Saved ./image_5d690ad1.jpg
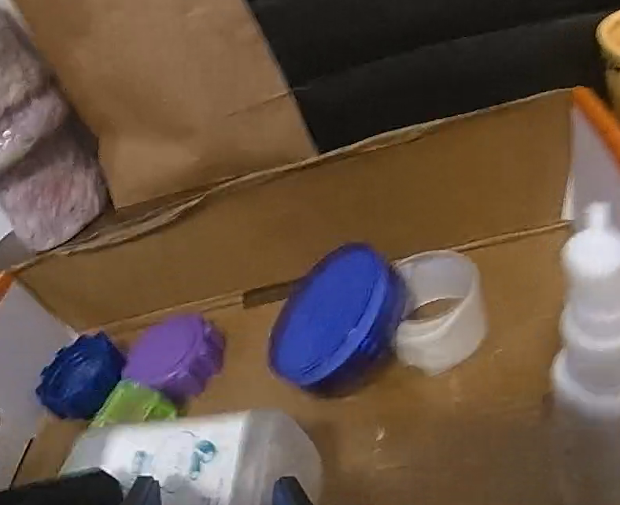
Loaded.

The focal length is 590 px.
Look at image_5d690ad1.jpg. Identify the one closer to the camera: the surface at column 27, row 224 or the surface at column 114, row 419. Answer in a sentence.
From the camera's viewpoint, the closer of the surface at column 27, row 224 and the surface at column 114, row 419 is the surface at column 114, row 419.
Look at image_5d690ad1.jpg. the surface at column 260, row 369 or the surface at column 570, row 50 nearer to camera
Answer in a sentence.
Between the surface at column 260, row 369 and the surface at column 570, row 50, the one more in the foreground is the surface at column 260, row 369.
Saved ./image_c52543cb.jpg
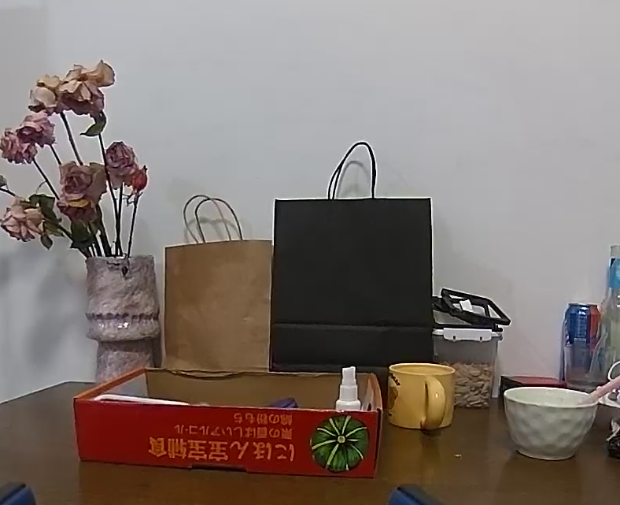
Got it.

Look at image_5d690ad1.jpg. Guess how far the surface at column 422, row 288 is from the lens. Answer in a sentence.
The surface at column 422, row 288 is at a depth of 23.8 centimeters.
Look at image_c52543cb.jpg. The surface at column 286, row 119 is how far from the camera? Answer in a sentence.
The scene depth at the surface at column 286, row 119 is 104.9 centimeters.
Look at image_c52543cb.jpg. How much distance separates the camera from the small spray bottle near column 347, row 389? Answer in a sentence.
The small spray bottle near column 347, row 389 is at a depth of 64.1 centimeters.
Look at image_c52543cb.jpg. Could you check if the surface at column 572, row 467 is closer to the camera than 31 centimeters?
no
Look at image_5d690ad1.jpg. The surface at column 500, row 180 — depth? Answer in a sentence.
In camera coordinates, the surface at column 500, row 180 has a depth of 25.2 centimeters.
